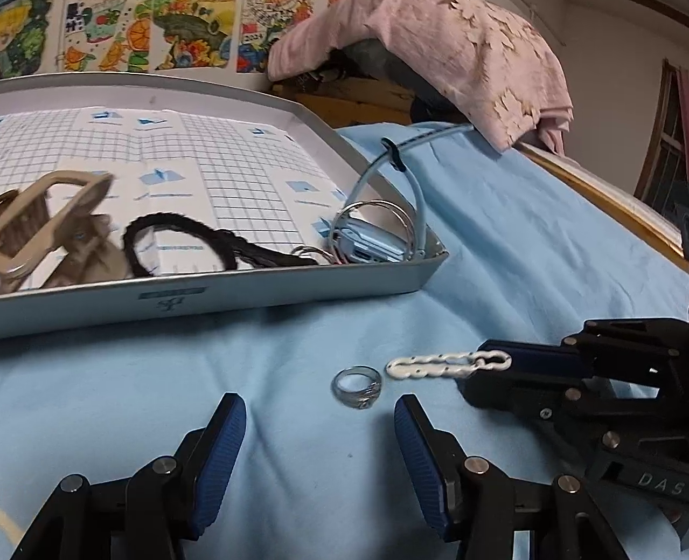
Point x=447, y=389 is at a depth of 128 millimeters.
The distance between the lens and point x=405, y=104 is 650 millimeters.
The z-distance from the camera to point x=264, y=339 is 130 millimeters.
The range offset of point x=275, y=320 beyond point x=236, y=509 is 70 millimeters.
The camera's distance to point x=383, y=369 comes out to 137 millimeters.
The distance separating point x=319, y=538 and point x=264, y=339 is roughly 80 millimeters.
